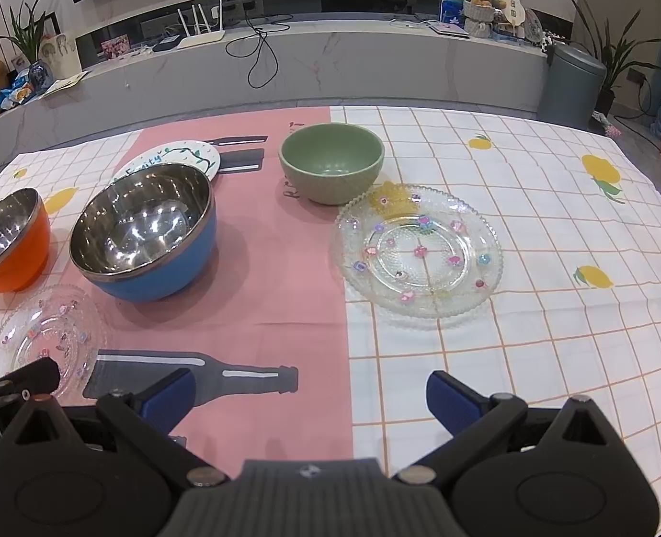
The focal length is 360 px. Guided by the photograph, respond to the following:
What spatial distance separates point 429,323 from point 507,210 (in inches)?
6.83

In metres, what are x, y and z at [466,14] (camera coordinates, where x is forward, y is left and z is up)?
(1.191, -0.601, 1.109)

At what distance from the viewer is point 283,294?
0.922ft

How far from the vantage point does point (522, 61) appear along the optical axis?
3.922 ft

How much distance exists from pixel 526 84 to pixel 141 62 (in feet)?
5.432

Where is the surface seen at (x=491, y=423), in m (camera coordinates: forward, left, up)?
(0.073, -0.039, -0.036)

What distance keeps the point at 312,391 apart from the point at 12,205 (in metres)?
0.394

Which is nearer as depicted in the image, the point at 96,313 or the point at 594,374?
the point at 594,374

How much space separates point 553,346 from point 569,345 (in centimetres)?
1.7

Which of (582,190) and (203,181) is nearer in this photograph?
(203,181)

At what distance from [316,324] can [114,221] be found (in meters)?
0.200

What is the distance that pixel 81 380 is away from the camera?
0.747 feet

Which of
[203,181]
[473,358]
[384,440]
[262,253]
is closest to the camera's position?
[384,440]

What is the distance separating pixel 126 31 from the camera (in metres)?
1.242

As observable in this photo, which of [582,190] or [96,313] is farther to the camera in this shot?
[582,190]

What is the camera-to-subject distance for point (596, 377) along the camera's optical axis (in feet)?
0.734

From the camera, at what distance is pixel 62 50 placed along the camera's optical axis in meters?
1.166

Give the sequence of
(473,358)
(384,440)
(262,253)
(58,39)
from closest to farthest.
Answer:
1. (384,440)
2. (473,358)
3. (262,253)
4. (58,39)

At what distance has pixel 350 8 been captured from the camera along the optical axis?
1.316m

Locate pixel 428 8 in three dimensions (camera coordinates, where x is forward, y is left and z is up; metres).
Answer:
(1.300, -0.467, 1.210)

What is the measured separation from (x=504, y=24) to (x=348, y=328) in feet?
5.388

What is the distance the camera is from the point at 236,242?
31.8 centimetres

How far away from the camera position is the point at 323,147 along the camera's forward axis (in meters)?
0.355
